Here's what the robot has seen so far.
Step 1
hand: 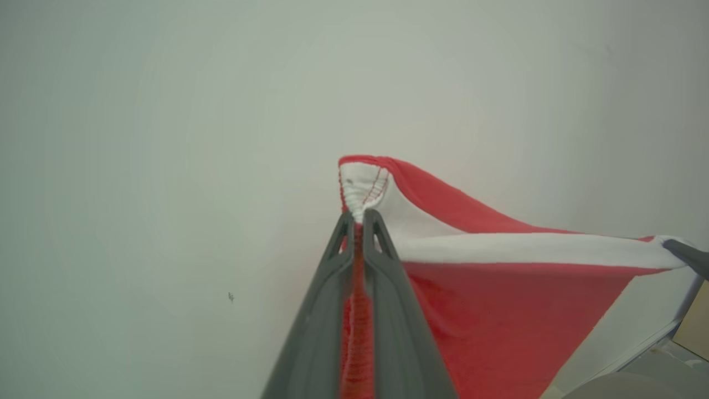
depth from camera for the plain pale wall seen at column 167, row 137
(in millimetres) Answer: 202 mm.
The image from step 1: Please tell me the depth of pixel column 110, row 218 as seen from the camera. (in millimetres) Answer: 198 mm.
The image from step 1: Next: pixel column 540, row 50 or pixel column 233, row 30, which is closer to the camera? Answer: Pixel column 233, row 30.
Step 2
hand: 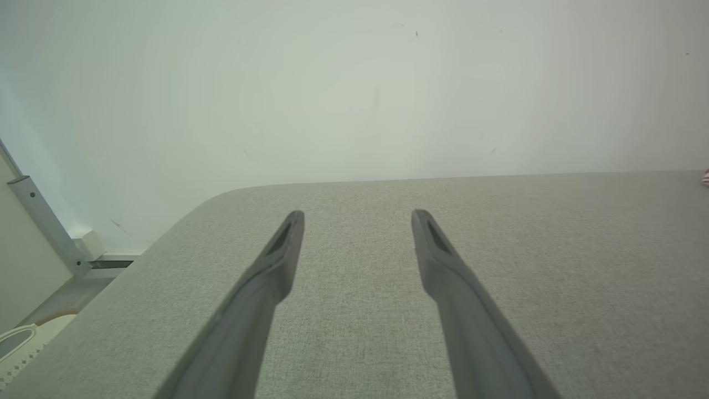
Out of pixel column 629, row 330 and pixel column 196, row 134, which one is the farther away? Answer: Pixel column 196, row 134.
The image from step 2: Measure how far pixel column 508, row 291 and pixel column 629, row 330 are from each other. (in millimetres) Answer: 92 mm.
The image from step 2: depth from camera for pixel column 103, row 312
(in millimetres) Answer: 283 mm.
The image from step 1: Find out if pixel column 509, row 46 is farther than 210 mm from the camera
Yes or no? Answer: Yes.
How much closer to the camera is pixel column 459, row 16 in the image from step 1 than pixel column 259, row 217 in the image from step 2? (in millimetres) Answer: 96 mm.
